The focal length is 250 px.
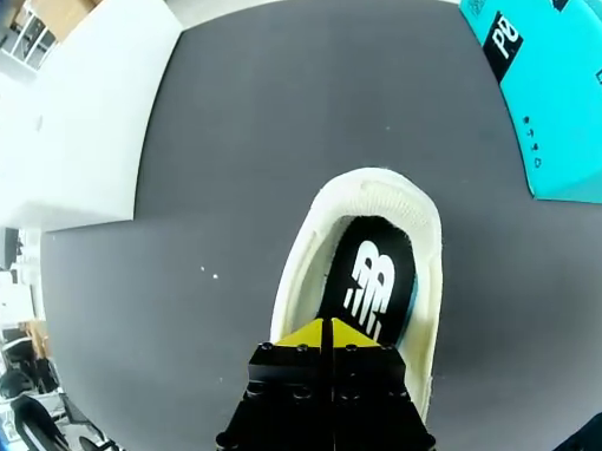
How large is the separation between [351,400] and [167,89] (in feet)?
1.162

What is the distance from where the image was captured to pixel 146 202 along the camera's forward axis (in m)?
0.235

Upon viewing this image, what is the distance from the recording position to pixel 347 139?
19.7 centimetres

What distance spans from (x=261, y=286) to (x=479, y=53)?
339 millimetres

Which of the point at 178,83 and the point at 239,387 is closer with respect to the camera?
the point at 239,387

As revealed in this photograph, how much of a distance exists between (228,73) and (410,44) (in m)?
0.200

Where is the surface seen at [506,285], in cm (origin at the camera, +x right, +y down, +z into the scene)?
(17.2, 5.0, 15.4)

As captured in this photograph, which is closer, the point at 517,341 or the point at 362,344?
the point at 362,344

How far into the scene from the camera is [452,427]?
5.66 inches

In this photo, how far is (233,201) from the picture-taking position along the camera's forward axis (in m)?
0.211

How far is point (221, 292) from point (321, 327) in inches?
5.18

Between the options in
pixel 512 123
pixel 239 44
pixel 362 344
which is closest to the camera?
pixel 362 344

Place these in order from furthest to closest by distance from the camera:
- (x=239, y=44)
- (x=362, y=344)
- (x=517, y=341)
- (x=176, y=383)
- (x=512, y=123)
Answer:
(x=239, y=44), (x=176, y=383), (x=512, y=123), (x=517, y=341), (x=362, y=344)

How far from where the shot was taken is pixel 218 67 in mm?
240

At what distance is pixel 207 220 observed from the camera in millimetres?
215

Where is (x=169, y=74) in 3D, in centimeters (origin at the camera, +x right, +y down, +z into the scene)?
(-18.4, -20.1, 25.9)

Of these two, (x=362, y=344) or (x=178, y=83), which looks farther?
(x=178, y=83)

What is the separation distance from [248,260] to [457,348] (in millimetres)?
190

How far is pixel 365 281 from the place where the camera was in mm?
135

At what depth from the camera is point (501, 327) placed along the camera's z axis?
15.0cm

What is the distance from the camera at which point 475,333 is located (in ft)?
0.510

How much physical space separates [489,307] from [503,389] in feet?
0.312

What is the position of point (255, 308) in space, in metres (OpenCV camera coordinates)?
(-0.038, 0.068, 0.196)
